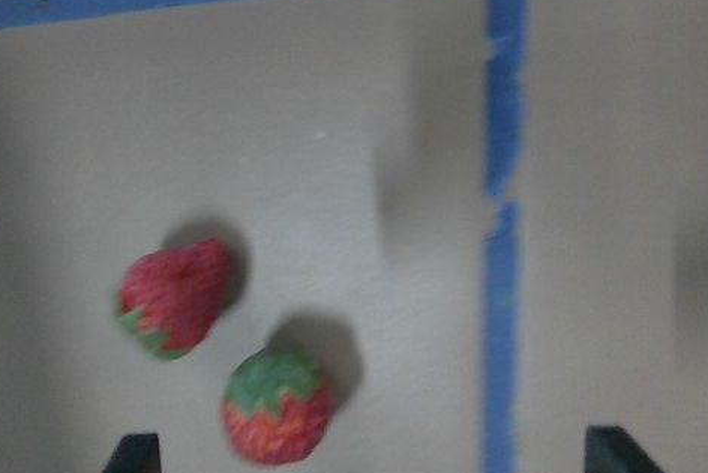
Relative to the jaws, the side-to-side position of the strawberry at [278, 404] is 2.3 centimetres left.
